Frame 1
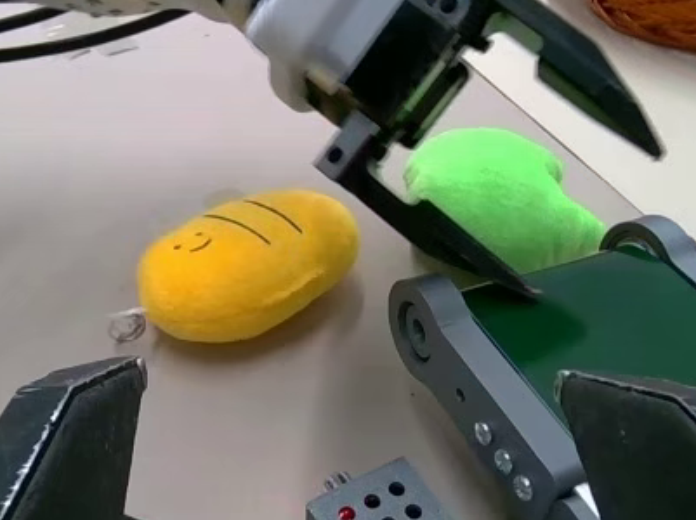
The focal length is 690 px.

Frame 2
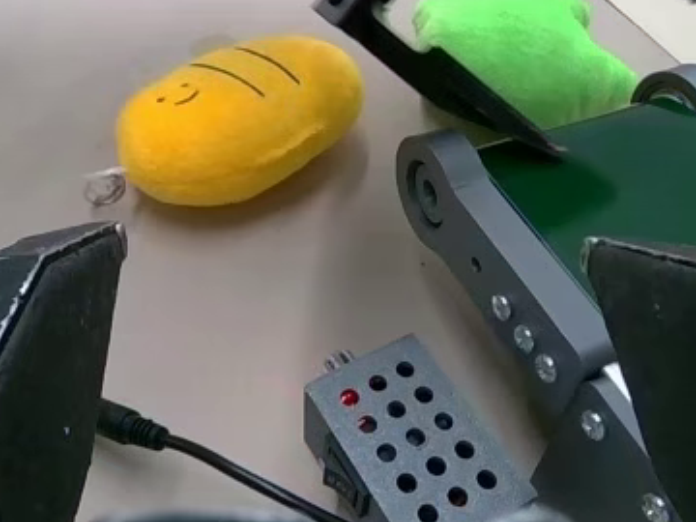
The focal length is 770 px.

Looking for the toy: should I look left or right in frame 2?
left

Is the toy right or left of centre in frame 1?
left

